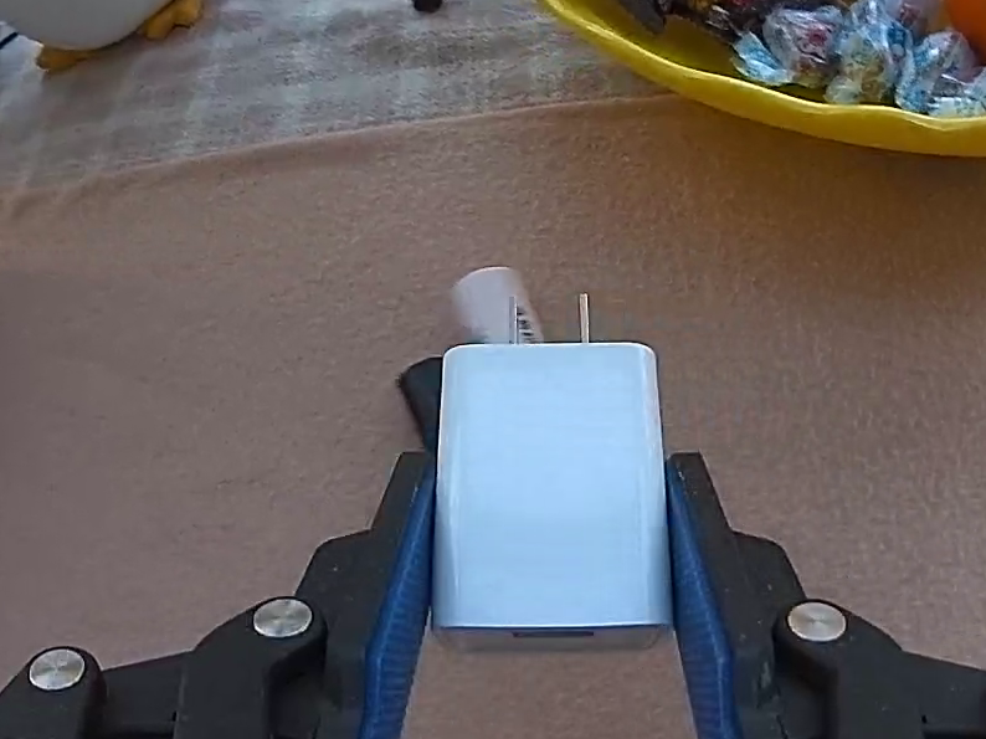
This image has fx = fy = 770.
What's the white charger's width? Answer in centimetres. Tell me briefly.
3.3 cm, roughly.
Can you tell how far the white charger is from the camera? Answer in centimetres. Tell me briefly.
Roughly 10.7 cm from the viewpoint.
